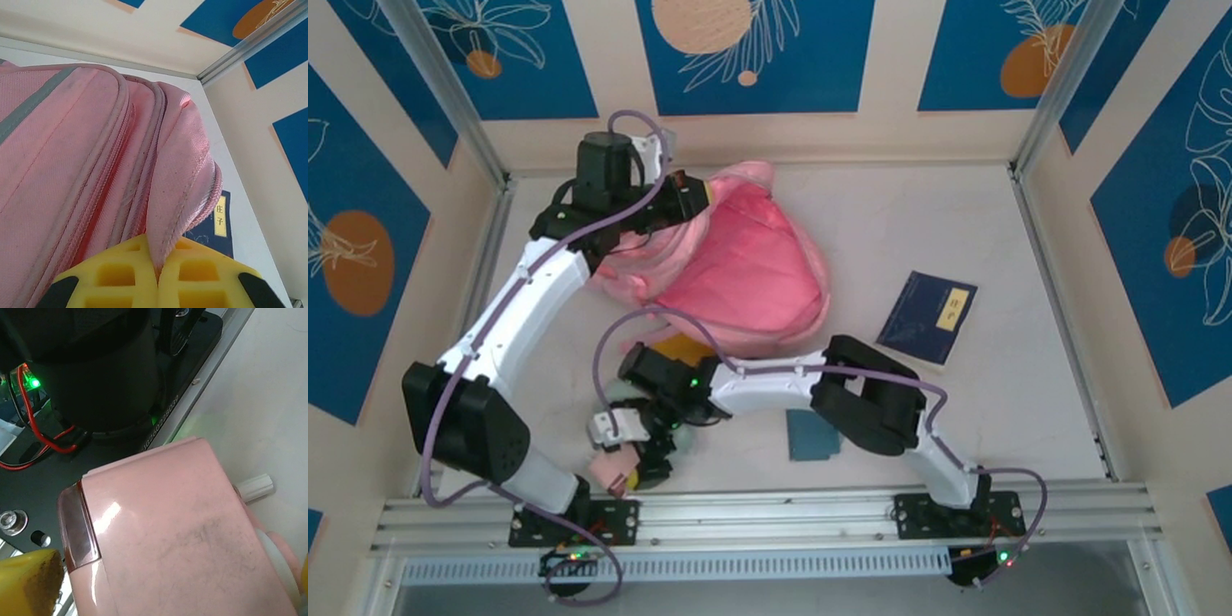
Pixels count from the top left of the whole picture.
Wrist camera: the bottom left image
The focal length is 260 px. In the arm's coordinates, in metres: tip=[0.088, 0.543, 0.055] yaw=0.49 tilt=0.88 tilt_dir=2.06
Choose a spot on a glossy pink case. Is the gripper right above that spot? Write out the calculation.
Glossy pink case: at (173, 536)
Spot straight below the gripper: (182, 563)
Gap right in the picture: about -0.003 m
Gap up in the picture: about 0.007 m
Picture right, in the arm's axes = (cos(yaw), sin(yaw)) = (cos(0.49), sin(0.49)) = (0.882, 0.471)
Picture up, in the arm's axes = (-sin(yaw), cos(yaw)) = (-0.471, 0.882)
Move = gap right * picture right + gap up * picture up = -0.003 * (0.882, 0.471) + 0.007 * (-0.471, 0.882) = (-0.006, 0.005) m
Target = tip + move = (0.088, 0.543) + (-0.006, 0.005) = (0.082, 0.548) m
Distance to move = sqrt((-0.006)^2 + 0.005^2) = 0.008 m
Lined up (within 0.02 m)? 0.008 < 0.02, so yes
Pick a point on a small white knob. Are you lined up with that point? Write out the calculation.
Small white knob: at (255, 487)
Spot straight below the gripper: (182, 563)
Gap right in the picture: about 0.040 m
Gap up in the picture: about 0.043 m
Picture right, in the arm's axes = (cos(yaw), sin(yaw)) = (cos(0.49), sin(0.49)) = (0.882, 0.471)
Picture up, in the arm's axes = (-sin(yaw), cos(yaw)) = (-0.471, 0.882)
Move = gap right * picture right + gap up * picture up = 0.040 * (0.882, 0.471) + 0.043 * (-0.471, 0.882) = (0.015, 0.057) m
Target = tip + move = (0.088, 0.543) + (0.015, 0.057) = (0.103, 0.600) m
Distance to move = sqrt(0.015^2 + 0.057^2) = 0.059 m
Lined up (within 0.02 m)? 0.059 >= 0.02, so no
